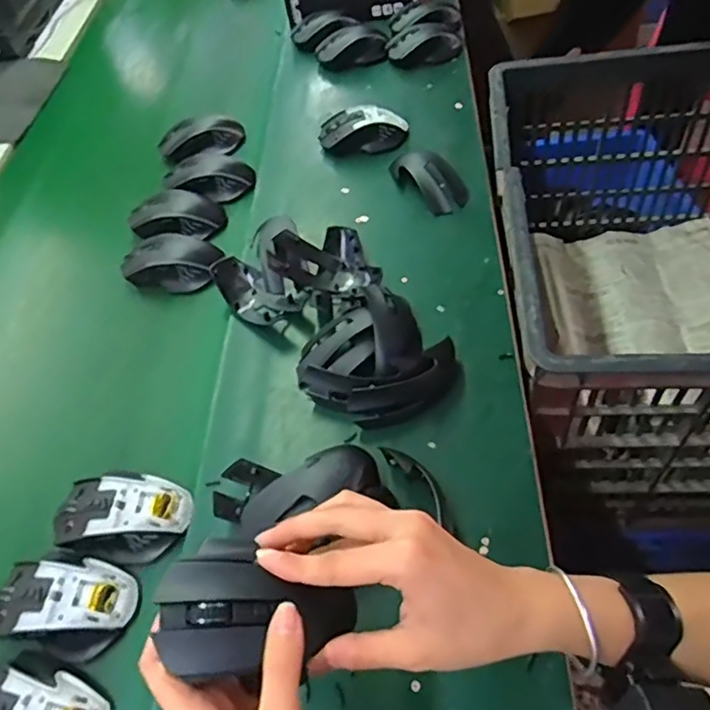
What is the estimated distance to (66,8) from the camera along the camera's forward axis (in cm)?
120.3

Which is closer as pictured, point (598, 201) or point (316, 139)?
point (316, 139)

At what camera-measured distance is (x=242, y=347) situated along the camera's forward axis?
0.630 metres

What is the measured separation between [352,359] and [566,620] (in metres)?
0.304

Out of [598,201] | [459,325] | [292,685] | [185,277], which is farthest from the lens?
[598,201]

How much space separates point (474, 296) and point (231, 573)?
40.3 cm

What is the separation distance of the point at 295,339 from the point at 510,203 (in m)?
0.267

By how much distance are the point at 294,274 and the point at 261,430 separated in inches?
7.13

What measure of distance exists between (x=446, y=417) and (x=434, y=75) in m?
0.578

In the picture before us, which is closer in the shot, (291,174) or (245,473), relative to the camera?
(245,473)

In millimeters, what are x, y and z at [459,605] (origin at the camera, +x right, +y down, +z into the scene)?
(54, 128, 309)

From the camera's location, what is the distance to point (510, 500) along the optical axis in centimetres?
49.4

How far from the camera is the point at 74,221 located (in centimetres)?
85.5

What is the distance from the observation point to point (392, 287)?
2.103 feet

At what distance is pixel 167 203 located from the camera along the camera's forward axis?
0.739 metres

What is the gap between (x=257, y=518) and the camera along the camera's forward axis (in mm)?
483

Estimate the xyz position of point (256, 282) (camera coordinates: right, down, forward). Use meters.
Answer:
(-0.110, -0.080, 0.667)

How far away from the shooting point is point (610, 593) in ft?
1.185

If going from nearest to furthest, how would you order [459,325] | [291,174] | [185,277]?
[459,325], [185,277], [291,174]

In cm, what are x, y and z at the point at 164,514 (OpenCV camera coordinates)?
(-16.3, 13.6, 52.2)

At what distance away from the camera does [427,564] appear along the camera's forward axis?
0.303m

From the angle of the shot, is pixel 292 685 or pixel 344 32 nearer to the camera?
pixel 292 685

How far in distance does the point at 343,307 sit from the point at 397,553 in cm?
35.7
